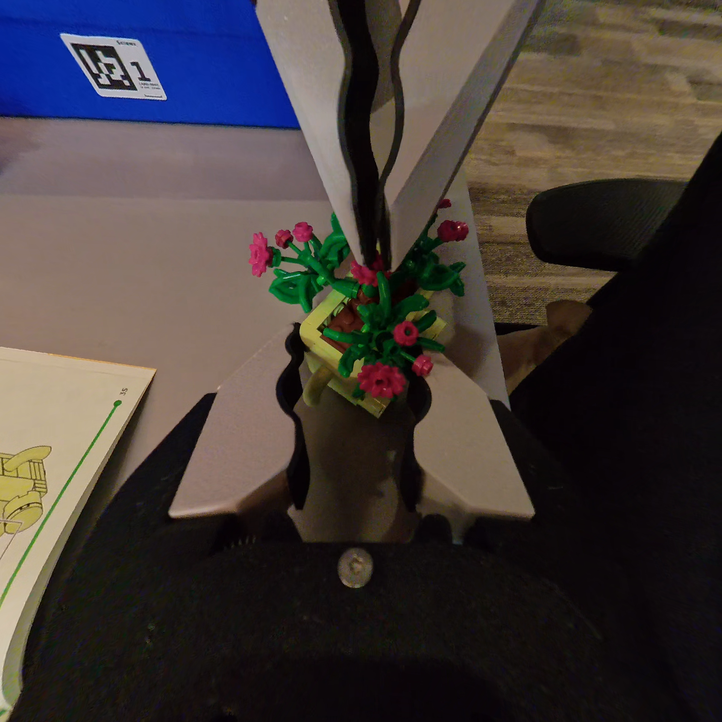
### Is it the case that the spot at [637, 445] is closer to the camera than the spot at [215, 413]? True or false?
false

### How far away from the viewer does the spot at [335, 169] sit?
around 3.2 inches

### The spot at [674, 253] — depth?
around 5.4 inches

